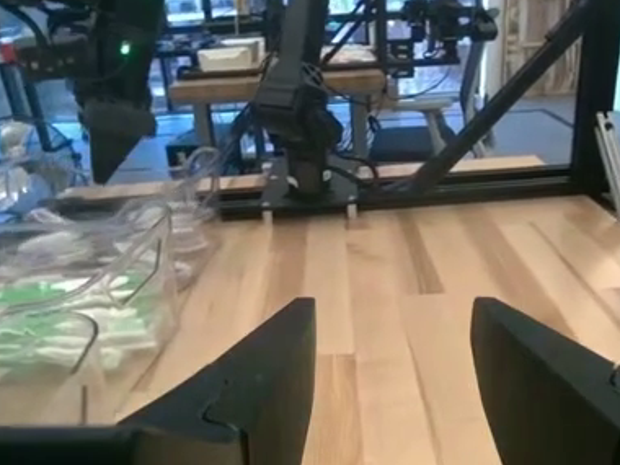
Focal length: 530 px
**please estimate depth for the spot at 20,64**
18.1 in.

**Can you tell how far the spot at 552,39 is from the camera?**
23.5 in.

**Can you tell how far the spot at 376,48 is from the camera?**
84.3 in.

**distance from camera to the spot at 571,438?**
2.6 in.

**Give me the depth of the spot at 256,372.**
2.8 in.

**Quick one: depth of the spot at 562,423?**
2.7 in.

